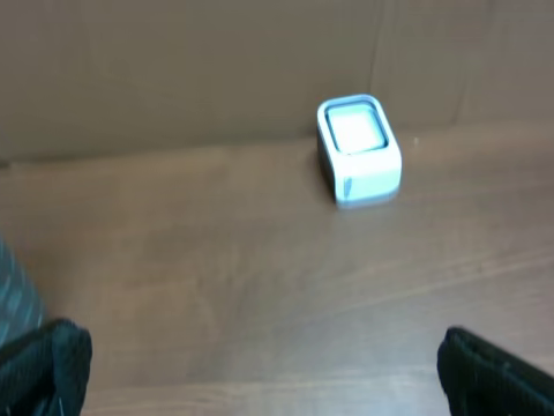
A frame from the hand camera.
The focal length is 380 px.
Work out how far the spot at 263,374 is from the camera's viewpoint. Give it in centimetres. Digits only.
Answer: 36.5
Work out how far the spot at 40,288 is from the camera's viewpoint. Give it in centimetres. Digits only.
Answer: 45.2
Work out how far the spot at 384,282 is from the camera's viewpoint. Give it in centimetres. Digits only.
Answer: 43.1
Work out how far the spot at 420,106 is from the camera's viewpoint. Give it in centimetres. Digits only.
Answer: 59.5
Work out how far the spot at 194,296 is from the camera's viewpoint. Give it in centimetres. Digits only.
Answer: 43.1
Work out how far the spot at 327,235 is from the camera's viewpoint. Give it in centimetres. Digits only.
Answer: 48.4
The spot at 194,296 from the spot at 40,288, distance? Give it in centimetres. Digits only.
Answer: 19.9
